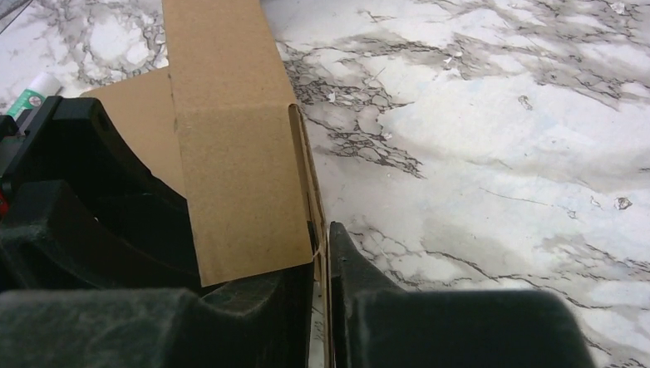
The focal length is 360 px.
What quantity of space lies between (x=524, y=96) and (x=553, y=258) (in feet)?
0.344

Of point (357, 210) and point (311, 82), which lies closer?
point (357, 210)

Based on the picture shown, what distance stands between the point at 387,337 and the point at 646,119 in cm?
24.9

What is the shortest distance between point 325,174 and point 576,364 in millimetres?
206

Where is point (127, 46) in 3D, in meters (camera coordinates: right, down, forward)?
(-0.196, -0.137, 0.361)

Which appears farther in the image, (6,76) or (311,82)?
(6,76)

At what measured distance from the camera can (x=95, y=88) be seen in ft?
1.116

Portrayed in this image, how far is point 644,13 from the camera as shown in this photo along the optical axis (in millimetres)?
232

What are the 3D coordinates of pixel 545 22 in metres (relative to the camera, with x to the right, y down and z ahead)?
(0.156, -0.114, 0.248)

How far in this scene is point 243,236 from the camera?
0.309ft

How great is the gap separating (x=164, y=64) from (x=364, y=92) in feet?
0.643

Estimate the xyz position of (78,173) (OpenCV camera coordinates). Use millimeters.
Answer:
(-98, -4, 144)

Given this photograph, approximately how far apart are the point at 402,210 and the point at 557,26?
0.175 meters

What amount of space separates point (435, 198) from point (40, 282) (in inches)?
7.04

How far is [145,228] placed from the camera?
0.166 metres

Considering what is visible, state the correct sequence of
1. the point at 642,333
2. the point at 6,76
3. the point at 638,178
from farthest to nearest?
the point at 6,76 → the point at 638,178 → the point at 642,333

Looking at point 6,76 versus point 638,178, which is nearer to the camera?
point 638,178

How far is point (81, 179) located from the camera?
146 mm

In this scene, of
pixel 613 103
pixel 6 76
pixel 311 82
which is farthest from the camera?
pixel 6 76

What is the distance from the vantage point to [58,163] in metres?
0.133

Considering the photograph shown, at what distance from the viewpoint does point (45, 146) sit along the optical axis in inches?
4.90

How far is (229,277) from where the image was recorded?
3.68 inches

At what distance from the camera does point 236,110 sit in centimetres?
9.7
